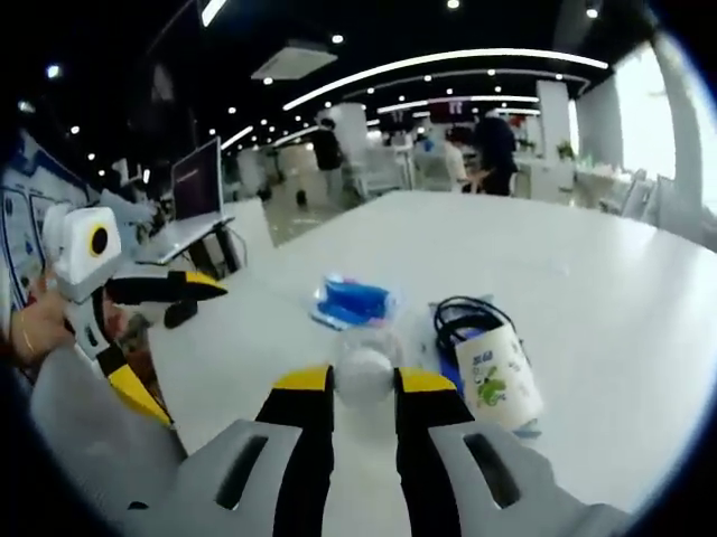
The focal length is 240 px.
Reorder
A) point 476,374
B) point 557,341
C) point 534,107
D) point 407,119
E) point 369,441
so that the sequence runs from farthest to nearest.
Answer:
point 534,107, point 407,119, point 557,341, point 369,441, point 476,374

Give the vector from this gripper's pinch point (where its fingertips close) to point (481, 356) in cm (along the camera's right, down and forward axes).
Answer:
(7.7, 1.4, 2.5)

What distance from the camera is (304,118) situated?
4.45 meters

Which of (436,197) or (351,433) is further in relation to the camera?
(436,197)

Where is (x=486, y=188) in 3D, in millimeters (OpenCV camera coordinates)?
(1360, -829, 2280)

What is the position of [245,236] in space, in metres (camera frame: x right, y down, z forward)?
(-0.957, -0.220, 1.763)

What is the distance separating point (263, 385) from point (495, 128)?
270.8 cm

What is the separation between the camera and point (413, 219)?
28.44 inches

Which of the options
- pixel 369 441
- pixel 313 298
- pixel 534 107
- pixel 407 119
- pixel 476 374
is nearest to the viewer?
pixel 476 374

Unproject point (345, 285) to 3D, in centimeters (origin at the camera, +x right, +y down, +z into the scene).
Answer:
(-2.7, 3.4, 36.5)

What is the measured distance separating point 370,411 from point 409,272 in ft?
0.94

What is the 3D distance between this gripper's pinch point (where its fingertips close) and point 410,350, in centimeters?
16.8

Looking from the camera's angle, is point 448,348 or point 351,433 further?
point 448,348

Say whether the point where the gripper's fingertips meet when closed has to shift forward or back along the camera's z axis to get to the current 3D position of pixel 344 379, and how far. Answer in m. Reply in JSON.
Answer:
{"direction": "back", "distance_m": 0.024}

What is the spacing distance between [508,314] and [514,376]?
188mm

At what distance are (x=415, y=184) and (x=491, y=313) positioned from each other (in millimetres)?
2912

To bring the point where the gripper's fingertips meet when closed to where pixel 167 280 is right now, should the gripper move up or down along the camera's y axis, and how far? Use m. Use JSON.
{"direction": "up", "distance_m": 0.039}

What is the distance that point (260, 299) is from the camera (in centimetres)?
44.1

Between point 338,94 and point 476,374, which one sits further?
point 338,94

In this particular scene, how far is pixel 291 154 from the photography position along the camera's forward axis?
4518mm

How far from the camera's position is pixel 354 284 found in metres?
0.36

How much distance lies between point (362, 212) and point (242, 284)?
0.53m

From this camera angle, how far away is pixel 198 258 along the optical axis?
1.47 metres

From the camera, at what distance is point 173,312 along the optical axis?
0.38 m

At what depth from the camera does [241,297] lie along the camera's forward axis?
461 mm

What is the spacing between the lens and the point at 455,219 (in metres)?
0.68

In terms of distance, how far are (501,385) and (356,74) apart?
4.79 m
